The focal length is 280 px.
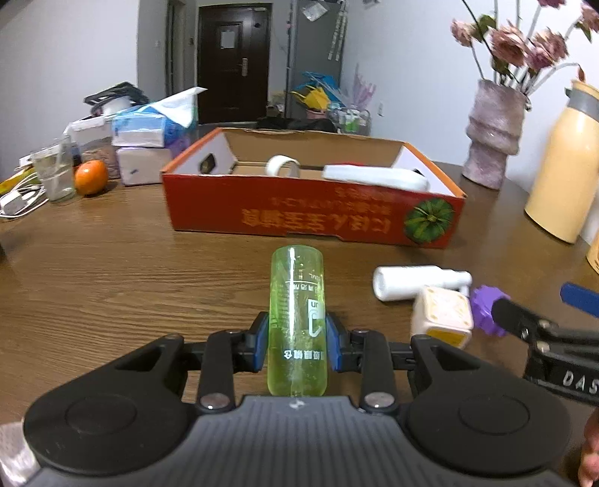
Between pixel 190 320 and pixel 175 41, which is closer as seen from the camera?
pixel 190 320

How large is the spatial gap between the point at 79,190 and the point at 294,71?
2.752 m

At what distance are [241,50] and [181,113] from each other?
14.274 ft

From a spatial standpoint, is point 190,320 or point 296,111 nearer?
point 190,320

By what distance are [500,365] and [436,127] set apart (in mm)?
1238

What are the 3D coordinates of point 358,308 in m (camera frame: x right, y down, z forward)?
(0.049, 0.053, 0.225)

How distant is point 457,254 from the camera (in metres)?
0.300

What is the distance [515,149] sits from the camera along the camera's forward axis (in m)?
0.457

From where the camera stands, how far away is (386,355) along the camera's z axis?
0.273 feet

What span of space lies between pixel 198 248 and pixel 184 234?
34mm

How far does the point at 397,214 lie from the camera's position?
279 millimetres

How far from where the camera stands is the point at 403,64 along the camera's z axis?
132.7 centimetres

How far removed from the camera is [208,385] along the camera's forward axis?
6.5 cm

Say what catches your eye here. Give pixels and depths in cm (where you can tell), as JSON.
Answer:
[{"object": "clear green bottle", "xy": [297, 300]}, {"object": "glass", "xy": [55, 174]}, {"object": "tape roll", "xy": [282, 162], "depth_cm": 38.2}, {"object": "orange cardboard box", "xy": [311, 219], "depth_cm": 28.6}]

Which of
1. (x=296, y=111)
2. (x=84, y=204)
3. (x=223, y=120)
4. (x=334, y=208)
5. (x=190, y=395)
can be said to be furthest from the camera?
(x=223, y=120)

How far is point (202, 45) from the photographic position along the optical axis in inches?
135.94

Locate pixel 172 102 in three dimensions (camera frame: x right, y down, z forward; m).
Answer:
(-0.214, -0.238, 0.397)

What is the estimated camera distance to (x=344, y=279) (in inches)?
10.03
